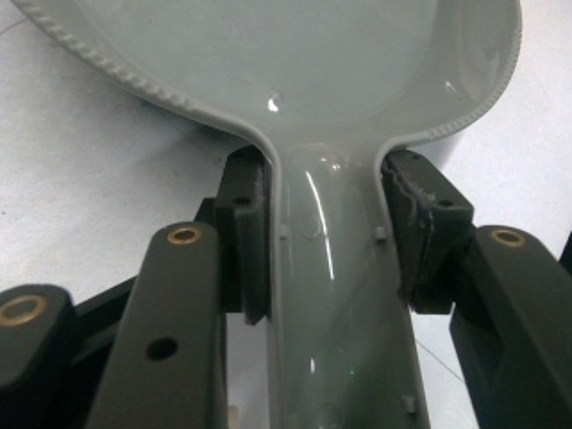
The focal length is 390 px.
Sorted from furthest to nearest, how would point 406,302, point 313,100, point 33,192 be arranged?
point 313,100
point 33,192
point 406,302

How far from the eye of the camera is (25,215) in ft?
0.353

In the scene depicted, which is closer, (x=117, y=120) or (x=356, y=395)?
(x=356, y=395)

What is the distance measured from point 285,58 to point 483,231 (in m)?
0.094

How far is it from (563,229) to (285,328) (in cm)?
14.5

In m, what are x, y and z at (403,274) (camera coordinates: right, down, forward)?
(0.027, 0.014, 0.089)

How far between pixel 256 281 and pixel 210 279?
1.9 cm

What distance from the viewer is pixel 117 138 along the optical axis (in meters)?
0.120

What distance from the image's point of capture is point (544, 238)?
15.8 cm

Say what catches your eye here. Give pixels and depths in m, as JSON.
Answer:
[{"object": "grey dustpan handle", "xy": [340, 295], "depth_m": 0.087}]

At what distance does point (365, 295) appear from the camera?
87 mm

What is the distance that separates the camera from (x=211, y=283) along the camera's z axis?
0.216 ft

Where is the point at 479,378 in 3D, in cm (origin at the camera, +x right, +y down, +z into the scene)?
(3.7, 3.1, 7.2)

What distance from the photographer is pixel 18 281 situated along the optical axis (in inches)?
4.06

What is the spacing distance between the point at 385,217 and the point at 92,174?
0.278 ft

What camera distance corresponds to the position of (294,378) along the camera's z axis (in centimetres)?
7.8

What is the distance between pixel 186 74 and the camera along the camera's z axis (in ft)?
0.403

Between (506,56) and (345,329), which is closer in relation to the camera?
(345,329)
